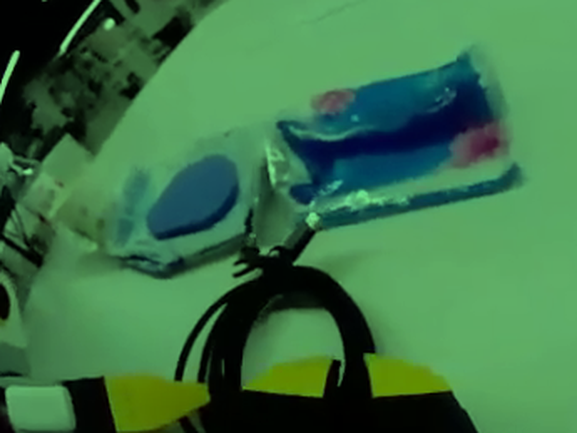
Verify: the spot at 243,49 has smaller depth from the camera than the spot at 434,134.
nope
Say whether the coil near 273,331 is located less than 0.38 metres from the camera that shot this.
yep
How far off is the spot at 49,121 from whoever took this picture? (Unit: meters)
4.067
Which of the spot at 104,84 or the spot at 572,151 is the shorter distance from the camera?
spot at 572,151
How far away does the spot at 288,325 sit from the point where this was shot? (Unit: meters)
0.177
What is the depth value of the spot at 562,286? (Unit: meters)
0.105
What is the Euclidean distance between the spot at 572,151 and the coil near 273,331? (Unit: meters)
0.178
